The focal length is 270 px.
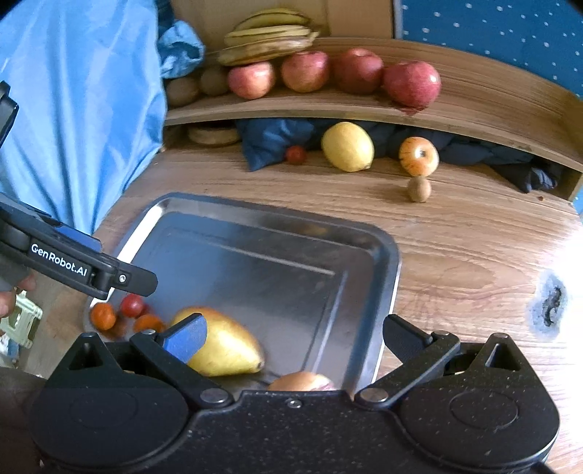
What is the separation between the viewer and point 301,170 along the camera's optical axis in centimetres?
32.9

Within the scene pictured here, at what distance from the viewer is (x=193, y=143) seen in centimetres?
41.8

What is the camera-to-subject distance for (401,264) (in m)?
0.23

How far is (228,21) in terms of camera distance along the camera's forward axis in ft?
0.99

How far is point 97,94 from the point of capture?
27.4cm

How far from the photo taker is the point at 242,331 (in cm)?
18.9

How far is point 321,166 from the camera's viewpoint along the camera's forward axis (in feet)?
1.07

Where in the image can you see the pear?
(225, 346)

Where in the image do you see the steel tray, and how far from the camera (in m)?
(390,255), 0.226 m

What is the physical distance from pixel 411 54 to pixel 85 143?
0.47 metres

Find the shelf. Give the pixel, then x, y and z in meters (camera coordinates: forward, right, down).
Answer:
(473,105), at (0.266, 0.238, -0.194)

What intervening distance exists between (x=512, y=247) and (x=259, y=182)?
0.30 m

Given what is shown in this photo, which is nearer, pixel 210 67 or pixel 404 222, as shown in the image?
pixel 404 222

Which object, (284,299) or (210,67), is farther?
(210,67)

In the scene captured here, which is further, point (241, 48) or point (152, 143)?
point (152, 143)

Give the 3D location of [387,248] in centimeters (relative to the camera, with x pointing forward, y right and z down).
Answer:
(22.9, 8.1, -0.2)

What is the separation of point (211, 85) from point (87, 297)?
343mm

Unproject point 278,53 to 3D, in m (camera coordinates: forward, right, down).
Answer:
(0.269, -0.020, -0.242)

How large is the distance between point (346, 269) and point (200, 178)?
0.24 m

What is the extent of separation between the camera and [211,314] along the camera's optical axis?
18.3 cm
